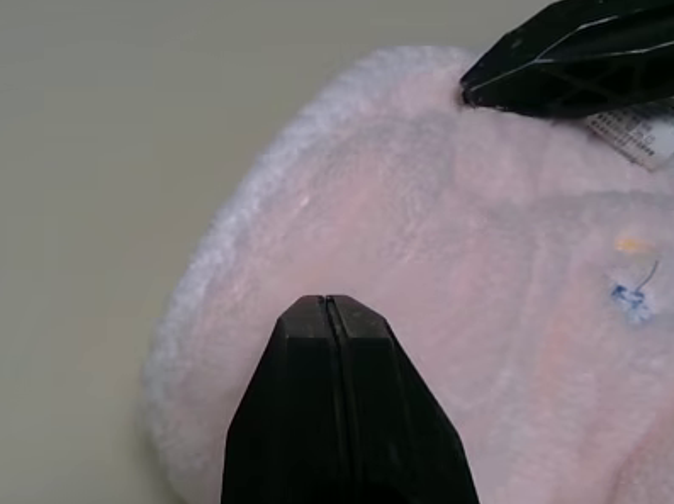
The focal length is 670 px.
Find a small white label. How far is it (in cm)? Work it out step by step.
Position in the image: (647, 131)
Edge pixels: (618, 151), (657, 102)
Span in pixels = sqrt((657 - 618)^2 + (151 - 102)^2) = 63 px
Real span ≈ 1.8 cm
Depth = focal length * real span / span in pixels = 670 * 1.8 / 63 = 19.1 cm
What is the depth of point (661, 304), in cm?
17.0
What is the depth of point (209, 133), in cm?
26.9
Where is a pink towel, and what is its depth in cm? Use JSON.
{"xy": [595, 311], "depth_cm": 16.7}
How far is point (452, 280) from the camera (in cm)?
16.9
